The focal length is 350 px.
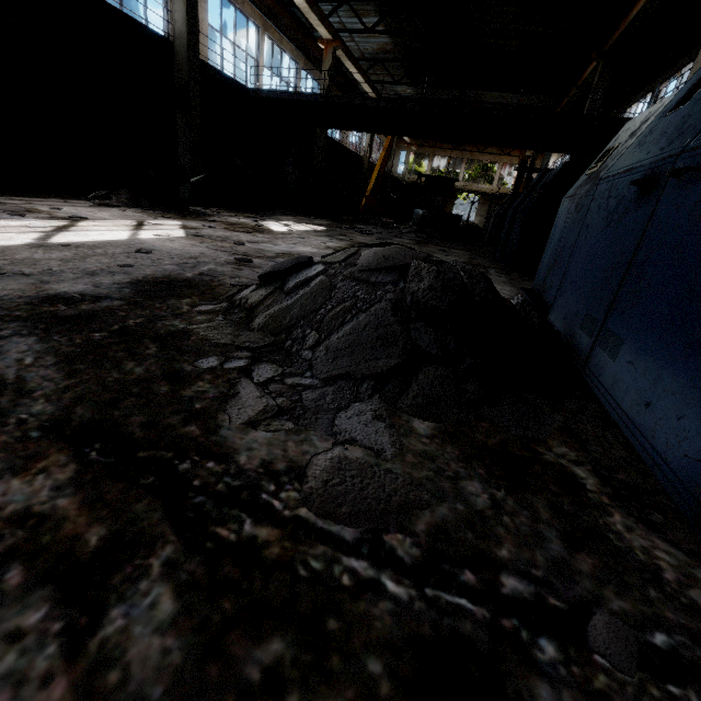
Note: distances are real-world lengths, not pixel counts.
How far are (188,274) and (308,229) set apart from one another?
5.51 meters

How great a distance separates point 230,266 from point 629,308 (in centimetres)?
281

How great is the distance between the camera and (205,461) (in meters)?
0.90

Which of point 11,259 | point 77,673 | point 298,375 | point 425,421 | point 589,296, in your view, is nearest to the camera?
point 77,673

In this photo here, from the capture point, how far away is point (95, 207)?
573 centimetres

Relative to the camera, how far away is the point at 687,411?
106 cm

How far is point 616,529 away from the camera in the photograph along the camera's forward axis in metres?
0.89

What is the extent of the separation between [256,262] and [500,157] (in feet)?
155

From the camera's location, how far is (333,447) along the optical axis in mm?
1019

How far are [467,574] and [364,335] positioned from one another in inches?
37.6

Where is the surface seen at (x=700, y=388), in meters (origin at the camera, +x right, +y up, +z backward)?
(1.03, -0.11, -1.03)

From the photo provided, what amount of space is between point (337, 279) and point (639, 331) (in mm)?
1322

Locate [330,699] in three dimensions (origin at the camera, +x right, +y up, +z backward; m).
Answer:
(-0.03, -0.50, -0.51)

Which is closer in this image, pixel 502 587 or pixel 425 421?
pixel 502 587

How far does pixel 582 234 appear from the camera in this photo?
2471mm

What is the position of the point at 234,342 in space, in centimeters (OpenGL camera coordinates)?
(-53, 4, -160)

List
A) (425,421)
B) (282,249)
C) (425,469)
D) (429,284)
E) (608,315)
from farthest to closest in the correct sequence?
1. (282,249)
2. (608,315)
3. (429,284)
4. (425,421)
5. (425,469)

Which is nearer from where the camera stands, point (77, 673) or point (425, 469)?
point (77, 673)

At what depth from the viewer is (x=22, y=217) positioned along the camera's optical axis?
3865 mm

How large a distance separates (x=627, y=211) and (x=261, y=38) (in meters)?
21.3

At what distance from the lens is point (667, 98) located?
2658 millimetres

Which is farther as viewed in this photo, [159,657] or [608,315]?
[608,315]

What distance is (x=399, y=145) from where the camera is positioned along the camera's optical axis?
43.8 metres
